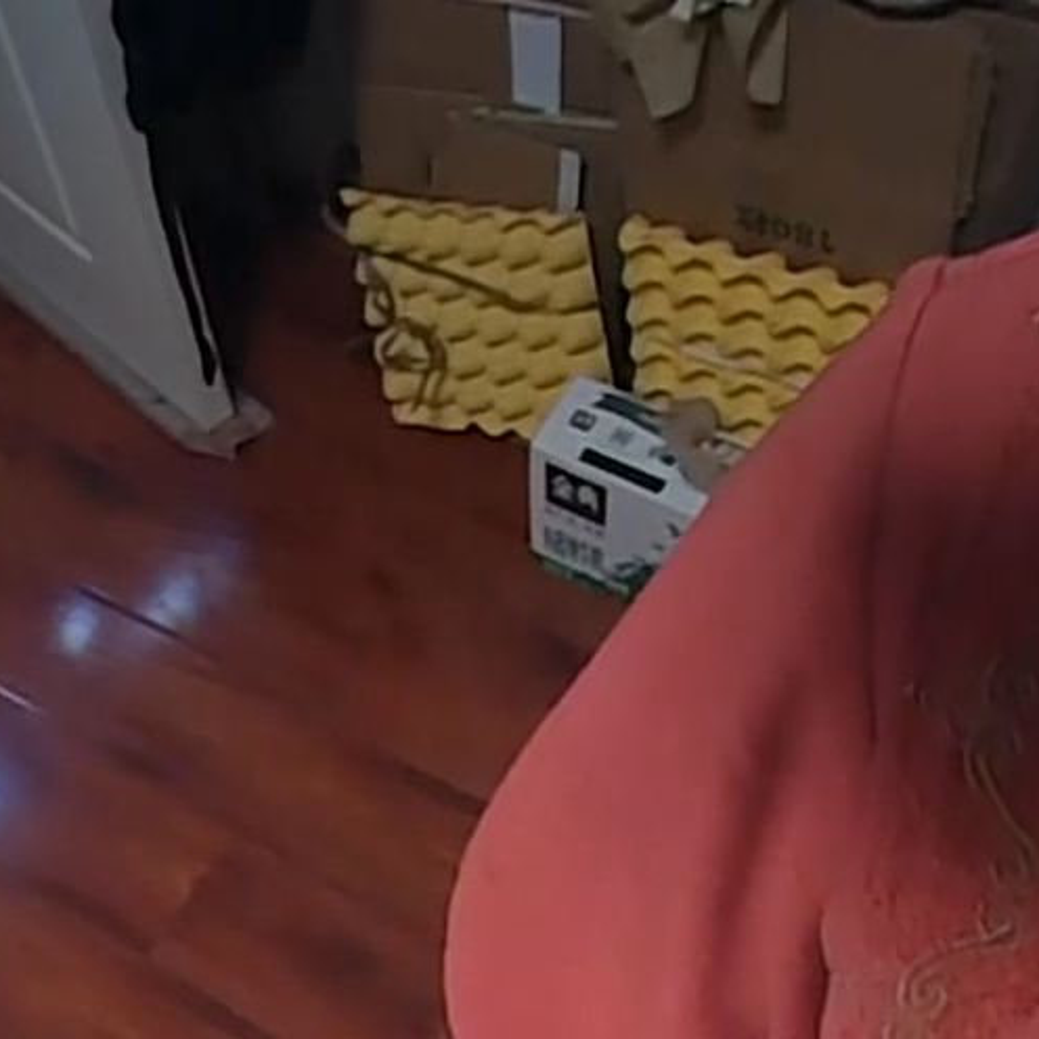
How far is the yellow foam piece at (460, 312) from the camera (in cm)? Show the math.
Edge pixels: (363, 316), (602, 316)
True size ~ 26.9 cm
Size in pixels = 602 - 363 = 239 px
Focal length ~ 1460 px
Depth = focal length * true size / size in pixels = 1460 * 26.9 / 239 = 164.3 cm
